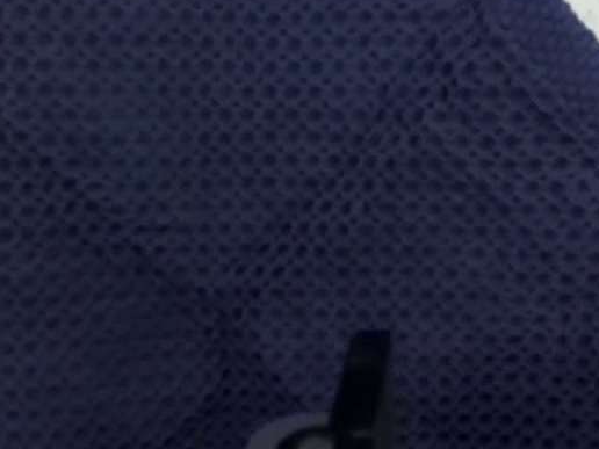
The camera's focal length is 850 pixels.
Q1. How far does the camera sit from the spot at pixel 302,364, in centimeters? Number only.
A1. 21.5

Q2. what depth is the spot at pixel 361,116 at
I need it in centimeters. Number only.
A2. 20.2

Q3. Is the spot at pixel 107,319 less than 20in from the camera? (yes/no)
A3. yes

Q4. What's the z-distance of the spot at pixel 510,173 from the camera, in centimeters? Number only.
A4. 19.2

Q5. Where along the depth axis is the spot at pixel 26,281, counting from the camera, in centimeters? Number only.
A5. 22.8

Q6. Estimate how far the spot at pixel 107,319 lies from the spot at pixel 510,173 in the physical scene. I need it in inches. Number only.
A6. 4.2

